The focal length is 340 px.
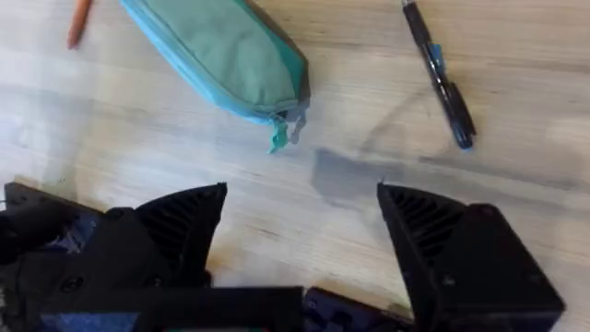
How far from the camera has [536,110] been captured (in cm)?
26.6

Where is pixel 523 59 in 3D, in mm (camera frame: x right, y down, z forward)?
(175, -80, 263)

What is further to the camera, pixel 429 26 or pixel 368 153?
pixel 368 153

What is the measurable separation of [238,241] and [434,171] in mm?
227

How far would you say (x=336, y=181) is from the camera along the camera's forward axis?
0.334m

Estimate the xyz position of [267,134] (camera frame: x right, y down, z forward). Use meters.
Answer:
(-0.033, -0.028, 0.352)

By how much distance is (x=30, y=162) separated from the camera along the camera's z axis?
1.637 feet

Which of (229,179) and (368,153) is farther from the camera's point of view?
(229,179)

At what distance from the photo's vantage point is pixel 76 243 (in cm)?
47.5

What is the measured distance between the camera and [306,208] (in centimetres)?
35.1

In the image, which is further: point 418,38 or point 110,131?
point 110,131

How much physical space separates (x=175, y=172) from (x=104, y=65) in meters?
0.161

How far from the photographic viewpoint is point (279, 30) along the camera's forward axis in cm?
32.8

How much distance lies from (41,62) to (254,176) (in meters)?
0.345

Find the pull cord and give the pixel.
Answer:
(280, 134)

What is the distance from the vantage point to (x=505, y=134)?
0.904 ft

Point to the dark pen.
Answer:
[441,78]

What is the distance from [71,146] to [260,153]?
0.290 m

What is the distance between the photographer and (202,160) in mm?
388
